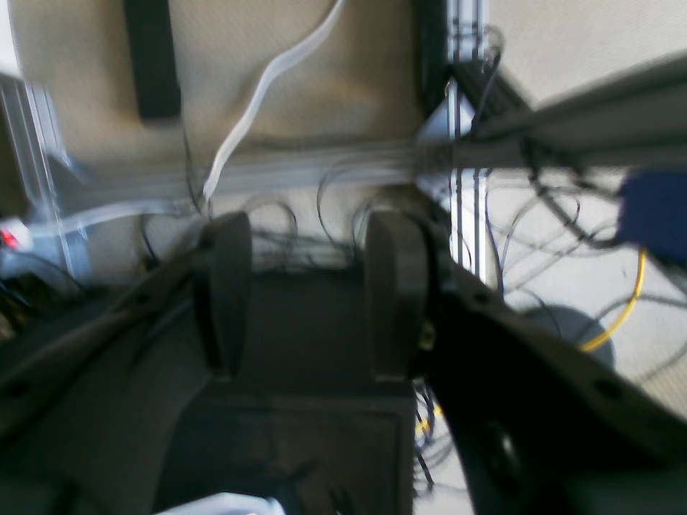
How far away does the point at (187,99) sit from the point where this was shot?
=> I'd estimate 715 mm.
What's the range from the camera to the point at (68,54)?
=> I'd say 716 mm.
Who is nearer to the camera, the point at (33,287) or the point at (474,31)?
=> The point at (474,31) is in front.
